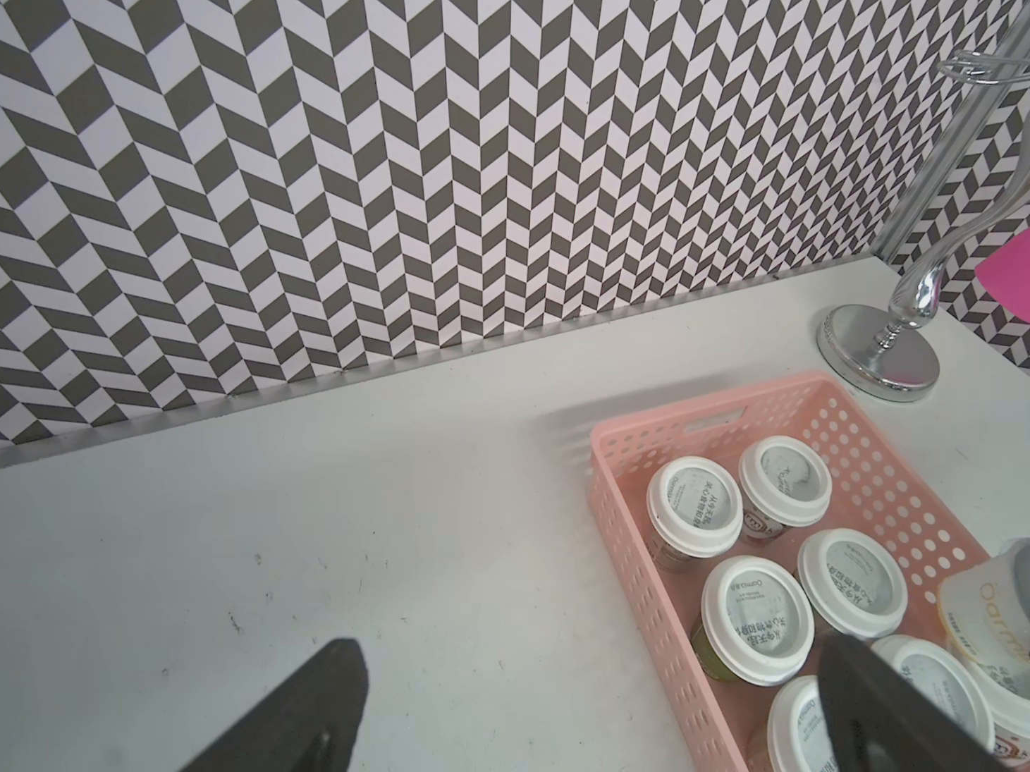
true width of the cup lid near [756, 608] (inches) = 2.8
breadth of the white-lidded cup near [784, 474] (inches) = 2.9
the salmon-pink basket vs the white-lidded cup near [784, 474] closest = white-lidded cup
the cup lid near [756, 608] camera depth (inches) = 12.4
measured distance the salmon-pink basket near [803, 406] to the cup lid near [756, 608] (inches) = 8.9
